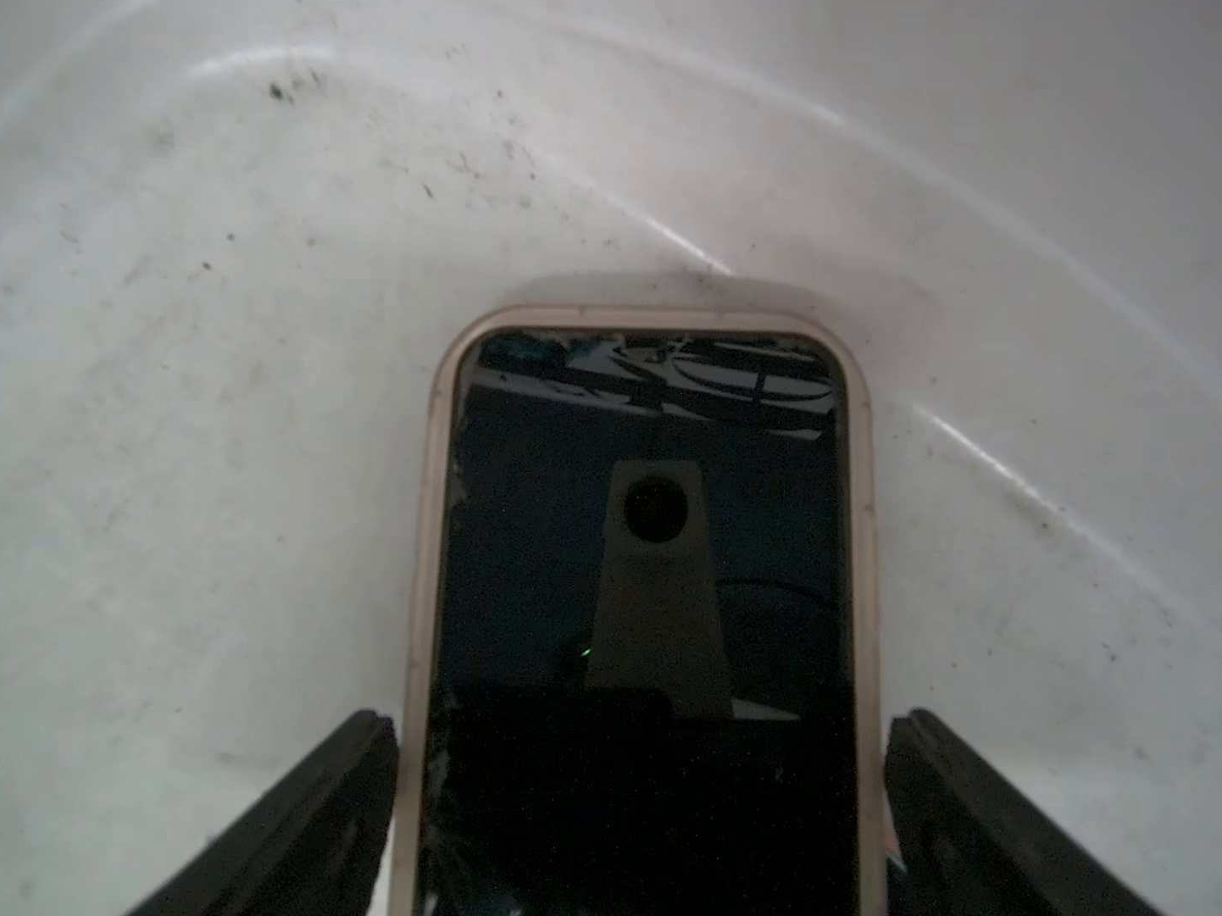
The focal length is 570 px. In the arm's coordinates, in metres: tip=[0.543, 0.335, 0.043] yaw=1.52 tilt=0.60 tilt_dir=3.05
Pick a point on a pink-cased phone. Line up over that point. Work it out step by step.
Pink-cased phone: at (642, 558)
Going straight down, the gripper lands at: (669, 734)
Gap right in the image: about -0.005 m
Gap up in the image: about 0.027 m
Image right, in the arm's axes = (cos(yaw), sin(yaw)) = (cos(1.52), sin(1.52)) = (0.051, 0.999)
Image up, in the arm's axes = (-sin(yaw), cos(yaw)) = (-0.999, 0.051)
Move = gap right * image right + gap up * image up = -0.005 * (0.051, 0.999) + 0.027 * (-0.999, 0.051) = (-0.027, -0.004) m
Goal = tip + move = (0.543, 0.335) + (-0.027, -0.004) = (0.516, 0.331) m
Length of the move = sqrt((-0.027)^2 + (-0.004)^2) = 0.027 m
Lined up to begin with (within 0.02 m)? 0.027 >= 0.02, so no
